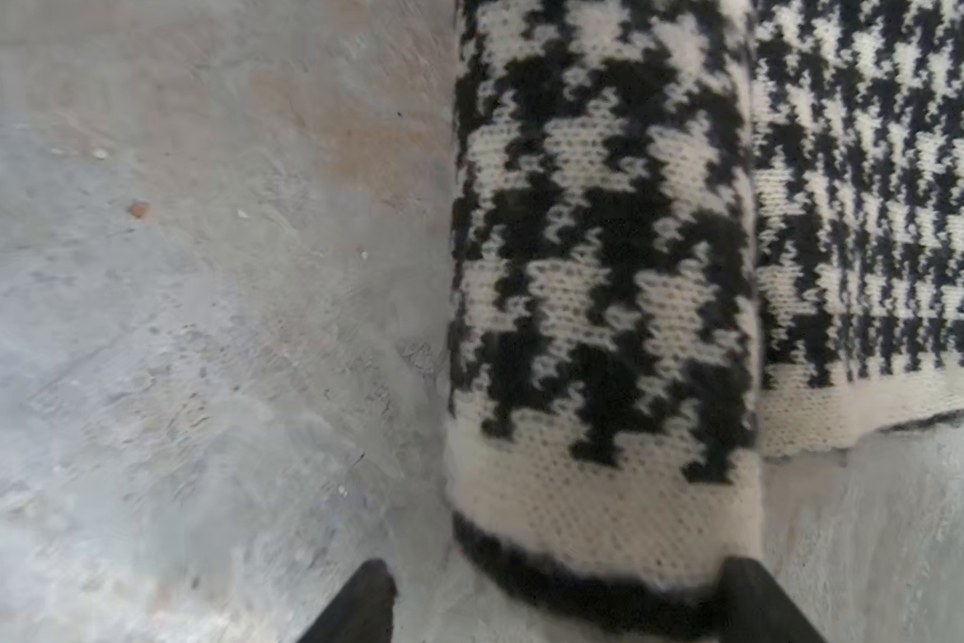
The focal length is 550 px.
Only counting the approach direction, the roll at (600, 220) is forward of the fingertip plane by 3.0 cm.
The up/down offset of the roll at (600, 220) from the tool axis, in the gripper frame, is 4.9 cm up.
The TCP must translate sideways to align with the roll at (600, 220), by 0.7 cm right.
